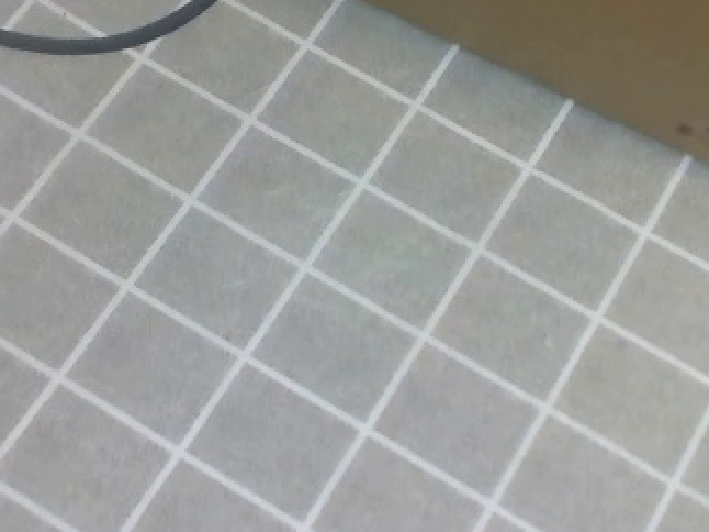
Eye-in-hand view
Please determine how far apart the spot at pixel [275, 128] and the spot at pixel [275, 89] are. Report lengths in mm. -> ~17 mm
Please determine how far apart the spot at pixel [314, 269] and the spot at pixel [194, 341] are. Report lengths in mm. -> ~50 mm
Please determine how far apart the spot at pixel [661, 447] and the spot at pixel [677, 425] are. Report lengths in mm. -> ~10 mm
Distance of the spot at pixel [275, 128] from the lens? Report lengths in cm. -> ~48.4 cm
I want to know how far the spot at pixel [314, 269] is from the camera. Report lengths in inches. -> ~18.2 in
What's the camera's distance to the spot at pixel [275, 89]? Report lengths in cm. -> ~49.0 cm
